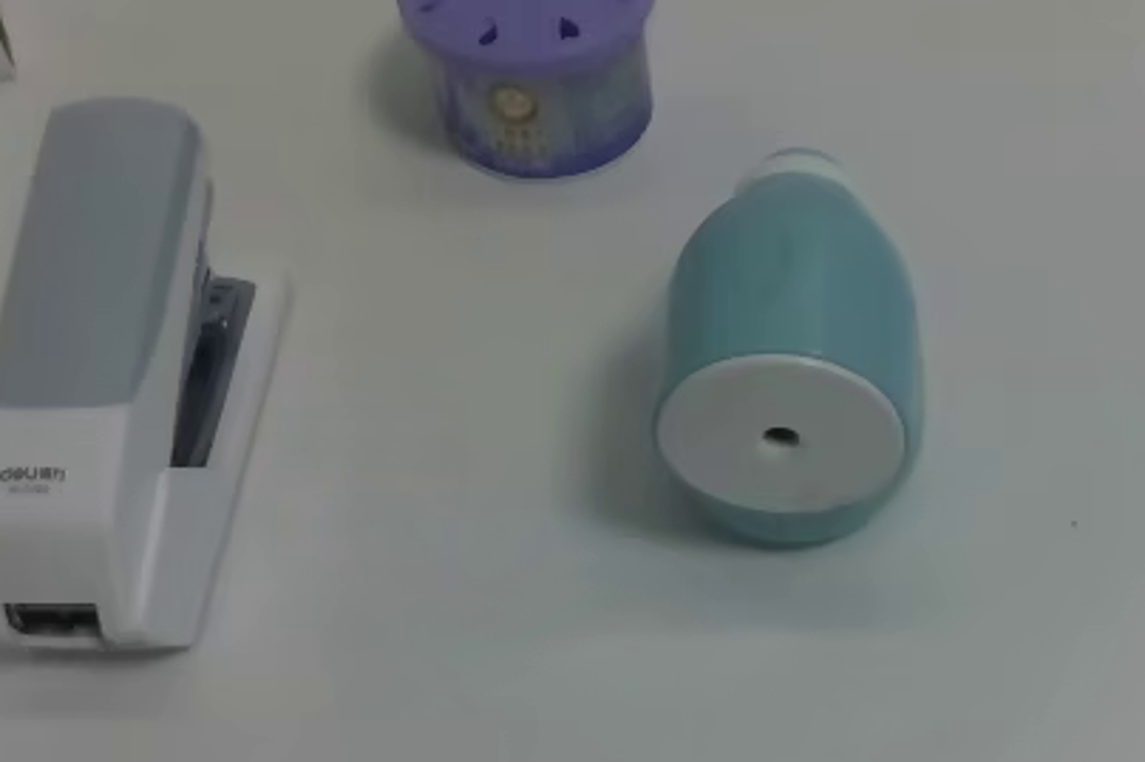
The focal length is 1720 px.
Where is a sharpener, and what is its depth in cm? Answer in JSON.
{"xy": [789, 366], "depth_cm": 38.9}
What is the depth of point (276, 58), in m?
0.570
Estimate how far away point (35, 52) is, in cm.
56.9
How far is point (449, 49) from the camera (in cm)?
48.6
